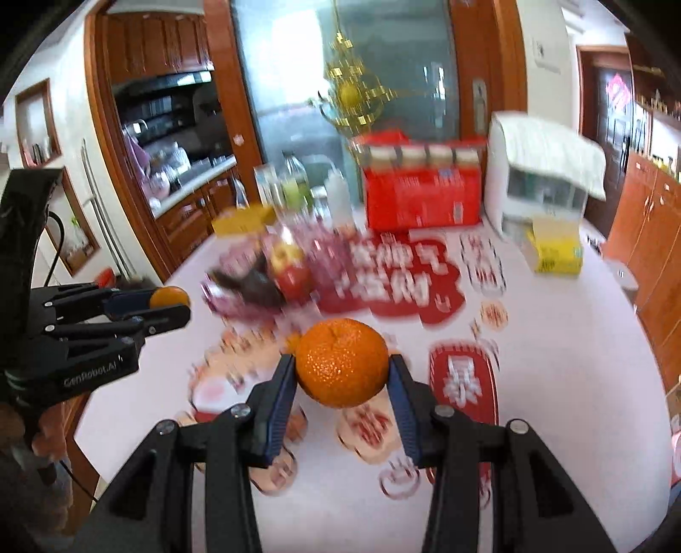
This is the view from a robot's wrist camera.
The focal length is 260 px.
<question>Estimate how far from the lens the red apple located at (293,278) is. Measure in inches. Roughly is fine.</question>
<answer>16 inches</answer>
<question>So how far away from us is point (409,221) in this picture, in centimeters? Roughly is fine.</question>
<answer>57 centimeters</answer>
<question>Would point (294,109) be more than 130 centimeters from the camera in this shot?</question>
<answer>No</answer>
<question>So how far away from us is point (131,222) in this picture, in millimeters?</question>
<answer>984 millimeters</answer>
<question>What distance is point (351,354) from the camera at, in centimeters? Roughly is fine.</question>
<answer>11 centimeters</answer>
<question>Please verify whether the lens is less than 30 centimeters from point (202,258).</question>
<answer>No</answer>
